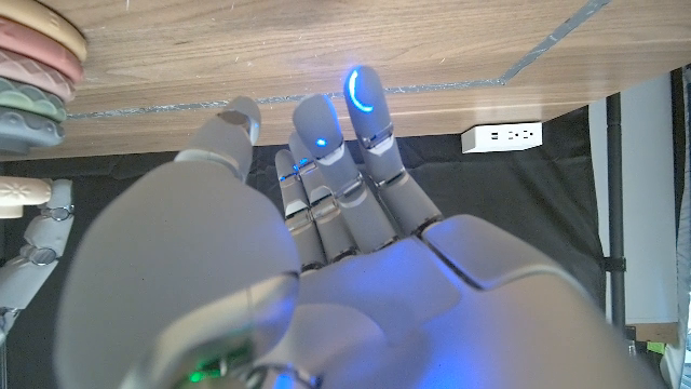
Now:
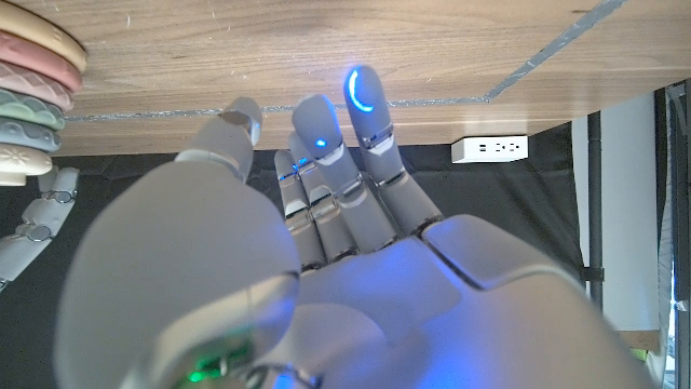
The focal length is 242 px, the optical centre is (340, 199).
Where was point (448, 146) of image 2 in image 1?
[458, 135]
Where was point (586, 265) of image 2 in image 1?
[606, 255]
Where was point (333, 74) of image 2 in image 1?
[340, 57]
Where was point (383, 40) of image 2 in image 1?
[396, 15]
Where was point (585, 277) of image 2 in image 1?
[606, 267]
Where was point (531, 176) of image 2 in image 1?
[546, 165]
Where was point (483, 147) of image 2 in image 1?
[495, 135]
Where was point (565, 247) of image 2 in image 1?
[582, 238]
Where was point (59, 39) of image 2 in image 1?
[57, 24]
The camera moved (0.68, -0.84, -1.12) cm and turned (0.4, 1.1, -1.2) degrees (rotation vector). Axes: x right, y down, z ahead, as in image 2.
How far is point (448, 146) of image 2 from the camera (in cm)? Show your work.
In image 1: (458, 135)
Lens distortion: small
Corrected for the turn = (458, 135) rotated by (-0.4, -1.1, 1.2) degrees = (453, 140)
Parallax in y = 140 - 146 = -6 px, too small to triangulate
Depth by eye ≈ 60.5 cm
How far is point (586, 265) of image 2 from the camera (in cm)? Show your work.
In image 1: (606, 255)
Lens distortion: small
Corrected for the turn = (606, 255) rotated by (-0.4, -1.1, 1.2) degrees = (595, 261)
Parallax in x = 595 - 586 = 9 px, too small to triangulate
Depth by eye ≈ 51.5 cm
